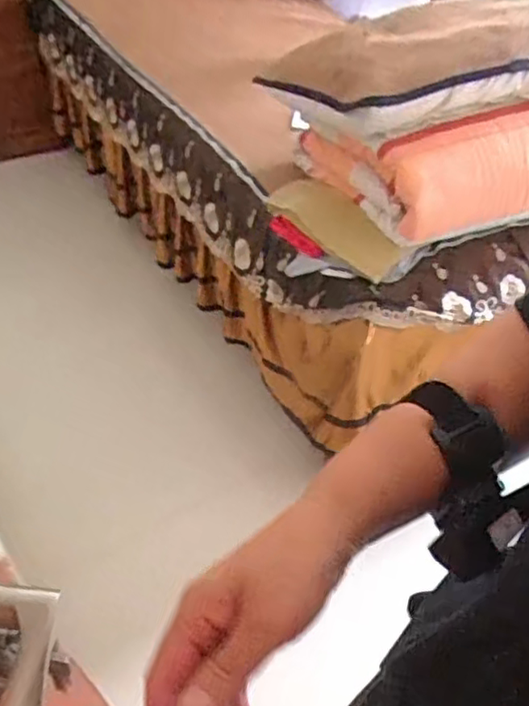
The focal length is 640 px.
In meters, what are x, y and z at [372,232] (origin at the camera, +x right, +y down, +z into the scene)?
(0.216, -0.228, 1.307)

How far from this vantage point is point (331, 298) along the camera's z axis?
4.194 feet

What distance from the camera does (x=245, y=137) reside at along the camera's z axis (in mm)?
1603

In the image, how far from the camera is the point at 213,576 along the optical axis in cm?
29.8

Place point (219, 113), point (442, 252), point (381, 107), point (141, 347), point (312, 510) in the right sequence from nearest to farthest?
point (312, 510) → point (381, 107) → point (442, 252) → point (219, 113) → point (141, 347)

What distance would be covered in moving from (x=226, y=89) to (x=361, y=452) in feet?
4.847

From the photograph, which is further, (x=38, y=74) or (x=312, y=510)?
(x=38, y=74)

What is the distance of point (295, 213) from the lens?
4.323ft

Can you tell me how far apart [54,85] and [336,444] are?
1597 mm

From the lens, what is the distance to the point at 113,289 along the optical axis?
184.1cm

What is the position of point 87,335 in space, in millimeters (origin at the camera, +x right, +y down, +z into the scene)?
(-461, -36, 1767)

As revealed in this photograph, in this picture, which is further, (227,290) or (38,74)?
(38,74)

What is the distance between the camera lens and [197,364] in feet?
6.025

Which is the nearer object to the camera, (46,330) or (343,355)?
(343,355)

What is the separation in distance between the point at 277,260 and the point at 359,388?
0.322 metres

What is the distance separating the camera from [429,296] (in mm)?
1273

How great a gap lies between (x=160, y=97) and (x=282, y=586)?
1.773m

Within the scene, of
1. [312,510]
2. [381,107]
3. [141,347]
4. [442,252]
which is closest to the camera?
[312,510]

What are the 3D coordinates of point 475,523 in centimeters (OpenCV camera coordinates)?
(11.7, 9.3, 33.5)

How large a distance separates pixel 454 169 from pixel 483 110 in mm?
107

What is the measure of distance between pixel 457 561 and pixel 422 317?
96.4 centimetres

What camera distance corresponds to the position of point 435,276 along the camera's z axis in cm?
129.0

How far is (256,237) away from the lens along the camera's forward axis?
1458 millimetres
